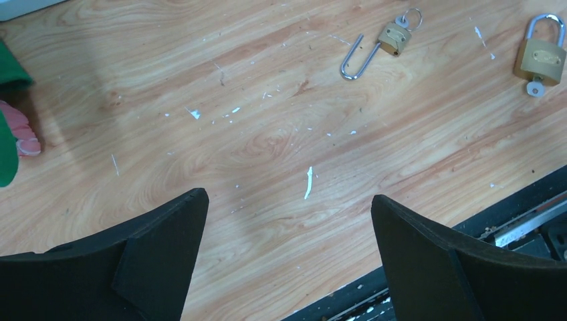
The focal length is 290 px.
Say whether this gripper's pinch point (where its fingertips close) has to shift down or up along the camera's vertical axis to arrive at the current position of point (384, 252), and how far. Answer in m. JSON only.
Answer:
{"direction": "down", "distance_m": 0.021}

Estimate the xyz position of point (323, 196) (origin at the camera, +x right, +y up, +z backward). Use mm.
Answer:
(36, -34, -299)

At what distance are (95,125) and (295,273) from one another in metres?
0.25

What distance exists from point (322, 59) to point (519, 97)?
0.752 feet

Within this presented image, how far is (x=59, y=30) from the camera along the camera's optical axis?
11.58 inches

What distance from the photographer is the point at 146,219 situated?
10.1cm

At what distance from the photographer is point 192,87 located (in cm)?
29.9

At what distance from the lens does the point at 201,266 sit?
28.4cm

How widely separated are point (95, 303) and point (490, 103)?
1.267 feet

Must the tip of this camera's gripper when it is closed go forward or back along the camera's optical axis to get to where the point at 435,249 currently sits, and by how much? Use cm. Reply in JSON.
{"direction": "back", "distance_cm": 6.7}

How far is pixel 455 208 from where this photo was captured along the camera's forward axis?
308 mm

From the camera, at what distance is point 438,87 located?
31.9 centimetres

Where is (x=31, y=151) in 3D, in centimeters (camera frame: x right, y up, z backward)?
(-24.5, 1.1, -27.2)

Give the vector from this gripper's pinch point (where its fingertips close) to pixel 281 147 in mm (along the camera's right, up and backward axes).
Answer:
(-7, 35, -151)

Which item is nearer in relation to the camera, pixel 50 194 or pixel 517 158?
pixel 50 194

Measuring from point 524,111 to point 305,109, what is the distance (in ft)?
0.82

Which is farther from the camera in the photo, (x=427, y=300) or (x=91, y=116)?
(x=91, y=116)

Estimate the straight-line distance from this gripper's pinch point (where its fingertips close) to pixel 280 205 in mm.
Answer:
148

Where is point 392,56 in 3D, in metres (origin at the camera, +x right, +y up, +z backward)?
(0.116, 0.119, -0.318)

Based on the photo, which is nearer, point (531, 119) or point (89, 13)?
point (89, 13)

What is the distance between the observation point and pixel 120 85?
294mm

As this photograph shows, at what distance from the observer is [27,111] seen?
284 millimetres

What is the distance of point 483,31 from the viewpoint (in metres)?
0.33

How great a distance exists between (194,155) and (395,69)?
23.5cm

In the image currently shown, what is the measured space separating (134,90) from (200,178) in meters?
0.11

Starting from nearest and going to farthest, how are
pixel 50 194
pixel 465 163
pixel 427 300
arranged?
pixel 427 300 < pixel 50 194 < pixel 465 163

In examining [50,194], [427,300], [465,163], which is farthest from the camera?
[465,163]
